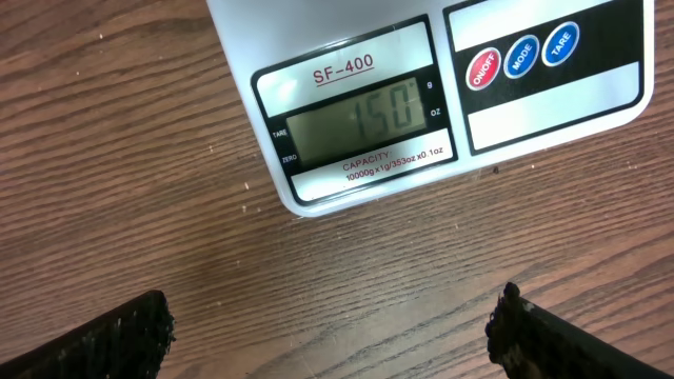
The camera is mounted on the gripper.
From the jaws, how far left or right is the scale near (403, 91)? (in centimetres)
right 2.5
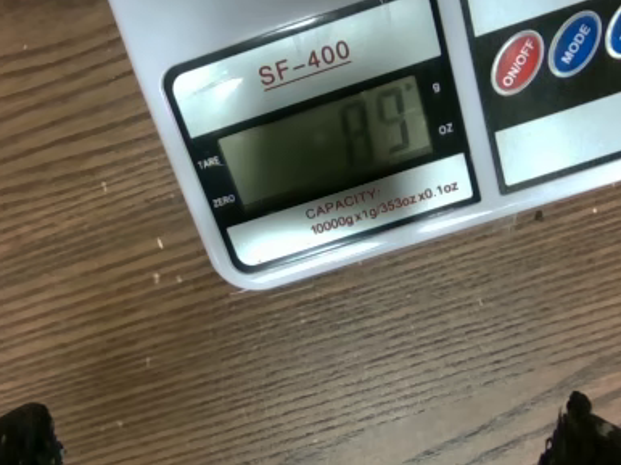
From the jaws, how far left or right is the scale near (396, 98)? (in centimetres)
right 2.1
